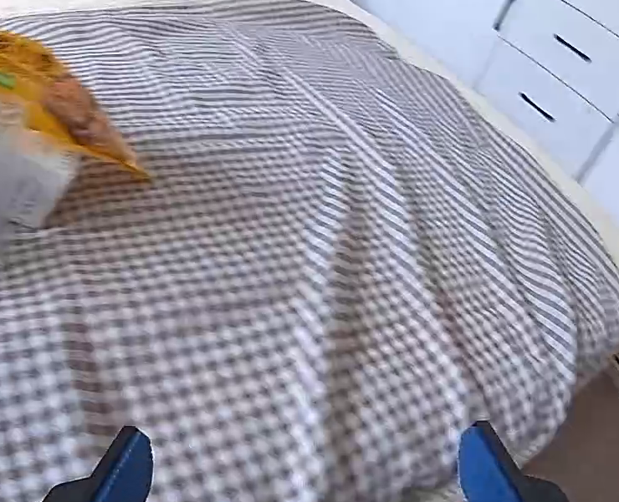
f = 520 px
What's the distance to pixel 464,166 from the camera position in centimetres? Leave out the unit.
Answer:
67.3
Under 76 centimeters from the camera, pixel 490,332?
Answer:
yes
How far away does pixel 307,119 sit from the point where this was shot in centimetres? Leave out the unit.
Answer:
61.0
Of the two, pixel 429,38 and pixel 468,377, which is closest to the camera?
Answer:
pixel 468,377
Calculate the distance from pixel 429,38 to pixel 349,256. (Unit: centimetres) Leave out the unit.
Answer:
138.2
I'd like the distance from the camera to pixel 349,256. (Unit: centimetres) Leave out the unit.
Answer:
43.3
